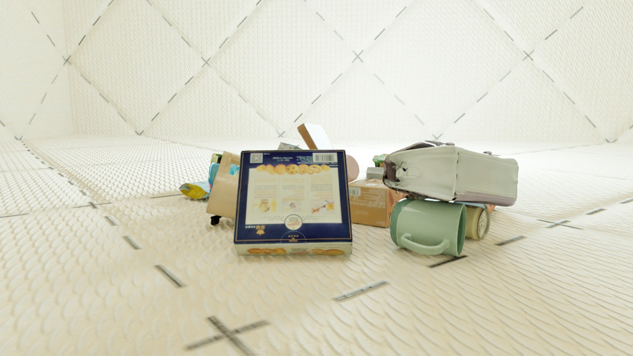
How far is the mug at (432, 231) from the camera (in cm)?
71.2
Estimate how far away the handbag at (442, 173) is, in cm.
75.4
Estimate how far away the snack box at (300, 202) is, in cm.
73.6
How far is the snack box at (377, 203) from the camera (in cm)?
90.9
